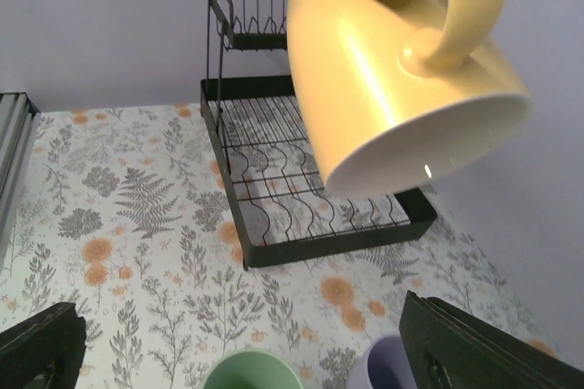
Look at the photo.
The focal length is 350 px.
Query: To crop the lavender tumbler at (381, 372) out of the photo while keeping the pale yellow plastic mug at (414, 97), which edge should you trim from: top or bottom?
Result: bottom
Query: Using a heat-style depth colormap where near is light and far is dark, would the pale yellow plastic mug at (414, 97) or the lavender tumbler at (381, 372) be the lighter patch? Answer the lavender tumbler at (381, 372) or the pale yellow plastic mug at (414, 97).
Result: the pale yellow plastic mug
Query: Which sits closer to the frame's left border: the lavender tumbler at (381, 372) or the mint-green tumbler at (252, 369)?
Result: the mint-green tumbler
Query: Suppose a depth sensor read the mint-green tumbler at (252, 369) as exactly as far away as the pale yellow plastic mug at (414, 97), and the reading for the pale yellow plastic mug at (414, 97) was accurate. Was the reading for the mint-green tumbler at (252, 369) too high or too low?
Result: too low
Query: Does nudging the lavender tumbler at (381, 372) on its right side, as the camera sees it, move it farther or closer, relative to the mint-green tumbler at (252, 369)?
Result: closer
